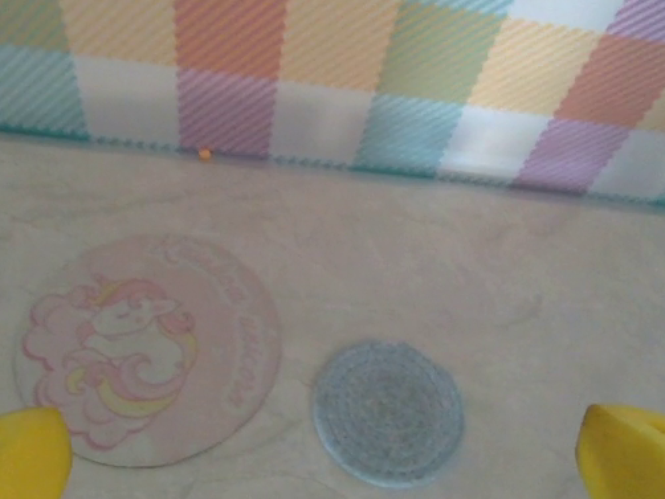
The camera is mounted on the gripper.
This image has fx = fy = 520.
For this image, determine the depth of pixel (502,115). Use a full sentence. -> Pixel (502,115) is at a depth of 49.1 cm.
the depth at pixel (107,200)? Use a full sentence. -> From where the picture was taken, pixel (107,200) is about 43.6 cm away.
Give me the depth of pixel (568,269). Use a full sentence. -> In camera coordinates, pixel (568,269) has a depth of 48.7 cm.
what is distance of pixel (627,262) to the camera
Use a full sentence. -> Pixel (627,262) appears at a camera distance of 50.7 cm.
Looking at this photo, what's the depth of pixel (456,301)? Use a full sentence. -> Pixel (456,301) lies at roughly 44.0 cm from the camera.
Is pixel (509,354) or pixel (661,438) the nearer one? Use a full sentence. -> Between pixel (509,354) and pixel (661,438), the one that comes first in depth is pixel (661,438).
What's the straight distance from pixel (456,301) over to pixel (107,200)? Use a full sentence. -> A straight line from pixel (456,301) to pixel (107,200) would be 30.7 cm long.
